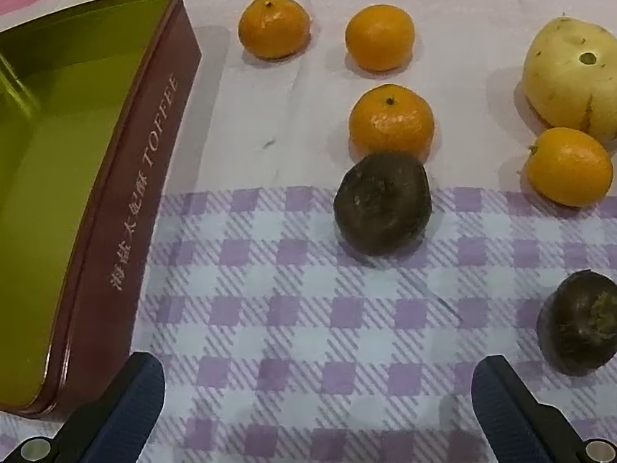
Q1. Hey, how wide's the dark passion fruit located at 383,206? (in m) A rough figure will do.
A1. About 0.04 m.

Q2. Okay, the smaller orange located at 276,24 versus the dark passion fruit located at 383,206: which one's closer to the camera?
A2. It's the dark passion fruit.

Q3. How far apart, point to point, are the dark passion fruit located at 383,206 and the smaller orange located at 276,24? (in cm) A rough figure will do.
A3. It's about 13 cm.

